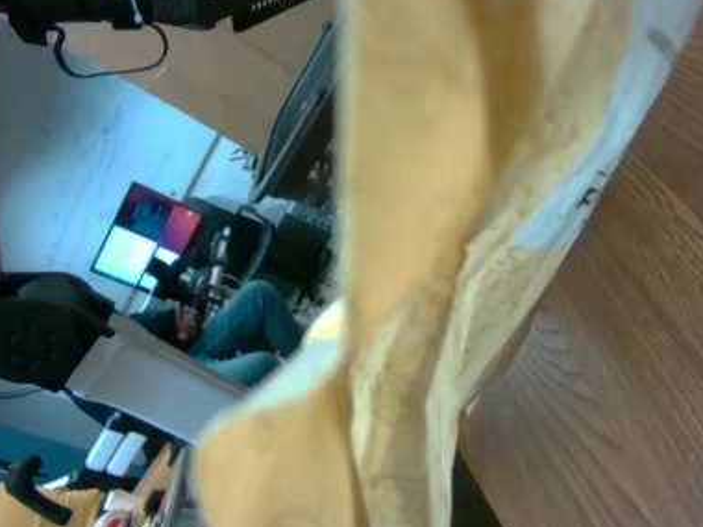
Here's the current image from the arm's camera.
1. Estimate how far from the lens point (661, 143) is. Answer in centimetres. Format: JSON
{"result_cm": 53.9}
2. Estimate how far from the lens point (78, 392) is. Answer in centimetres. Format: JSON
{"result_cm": 47.5}
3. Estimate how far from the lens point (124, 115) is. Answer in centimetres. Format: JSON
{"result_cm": 372.9}
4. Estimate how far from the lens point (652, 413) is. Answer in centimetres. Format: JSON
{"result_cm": 41.9}
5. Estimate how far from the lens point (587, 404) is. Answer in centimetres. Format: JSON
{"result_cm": 48.1}
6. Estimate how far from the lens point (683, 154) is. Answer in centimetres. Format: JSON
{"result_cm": 50.4}
